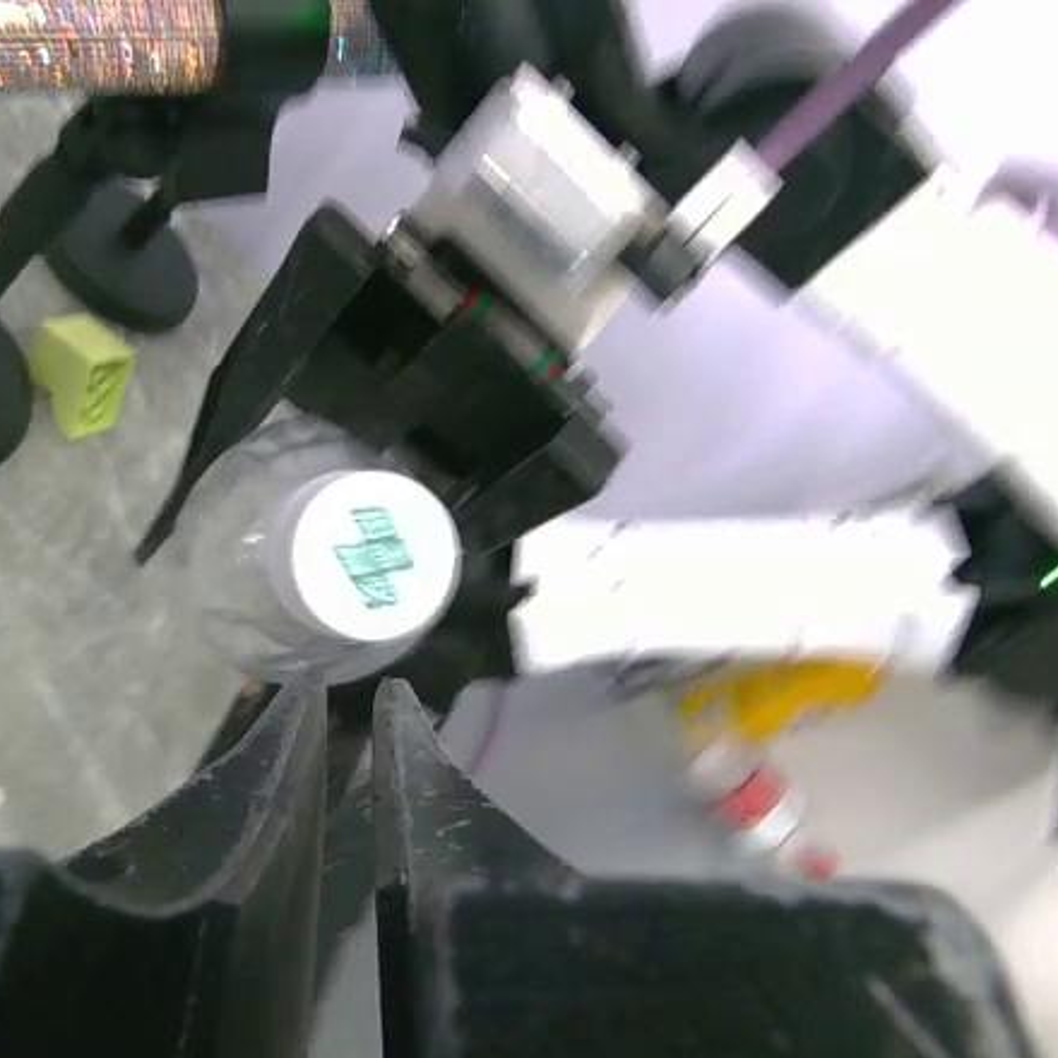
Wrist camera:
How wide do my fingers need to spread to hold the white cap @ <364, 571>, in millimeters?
30 mm.
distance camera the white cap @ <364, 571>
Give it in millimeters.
157 mm.
